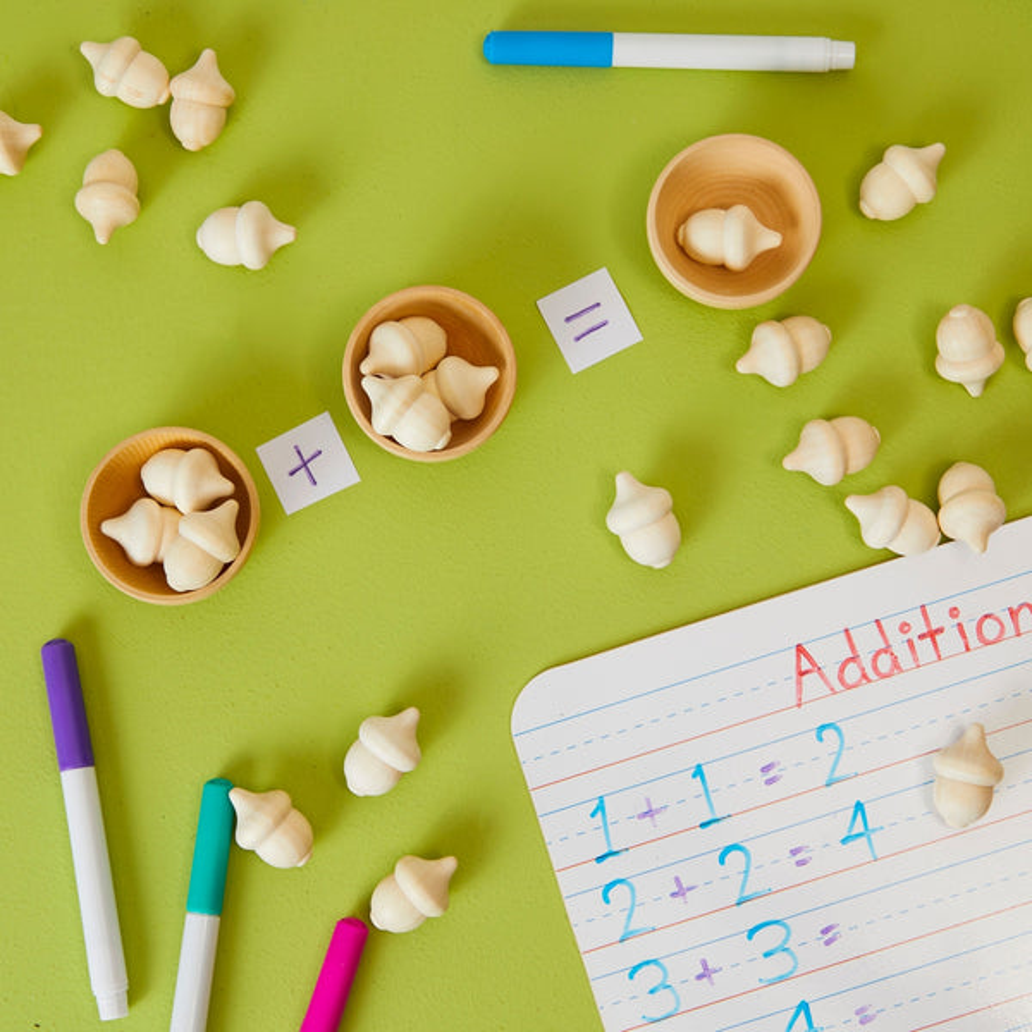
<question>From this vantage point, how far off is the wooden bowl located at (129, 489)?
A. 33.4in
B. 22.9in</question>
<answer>B</answer>
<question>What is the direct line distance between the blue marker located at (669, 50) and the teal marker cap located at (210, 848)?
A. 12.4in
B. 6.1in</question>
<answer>A</answer>
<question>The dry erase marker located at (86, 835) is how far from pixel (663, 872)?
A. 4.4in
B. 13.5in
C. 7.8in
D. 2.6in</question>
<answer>C</answer>
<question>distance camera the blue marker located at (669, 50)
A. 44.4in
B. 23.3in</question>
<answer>B</answer>
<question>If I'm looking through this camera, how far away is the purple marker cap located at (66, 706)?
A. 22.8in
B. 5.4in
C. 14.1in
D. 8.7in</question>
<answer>A</answer>
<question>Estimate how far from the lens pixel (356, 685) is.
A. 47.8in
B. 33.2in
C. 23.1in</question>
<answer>C</answer>
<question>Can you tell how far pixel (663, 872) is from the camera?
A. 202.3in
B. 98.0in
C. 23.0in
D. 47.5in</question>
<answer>C</answer>
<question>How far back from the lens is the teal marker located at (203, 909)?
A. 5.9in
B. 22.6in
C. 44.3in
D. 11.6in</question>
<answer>B</answer>
